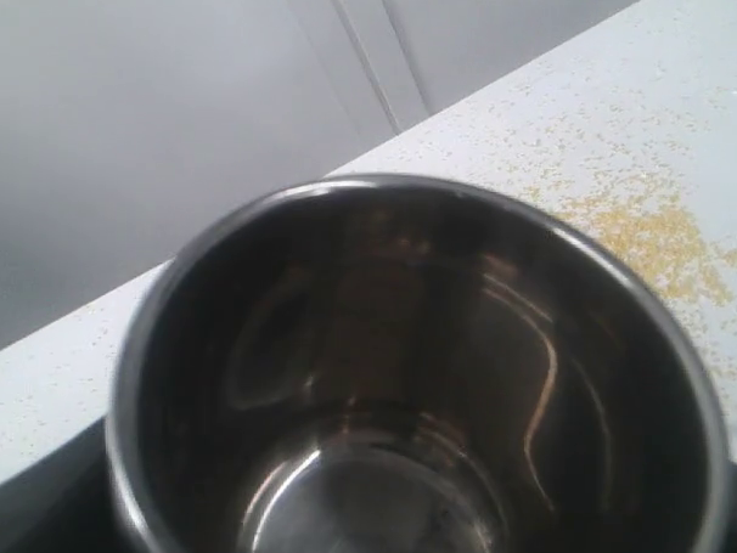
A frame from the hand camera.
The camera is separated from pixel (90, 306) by 54.7 cm.
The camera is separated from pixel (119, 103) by 83.6 cm.
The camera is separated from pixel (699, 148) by 37.9 cm.
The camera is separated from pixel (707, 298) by 32.0 cm.
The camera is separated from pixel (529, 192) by 41.5 cm.
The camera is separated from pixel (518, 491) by 11.5 cm.
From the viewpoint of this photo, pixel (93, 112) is 83.2 cm away.
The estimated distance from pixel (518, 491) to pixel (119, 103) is 86.1 cm.
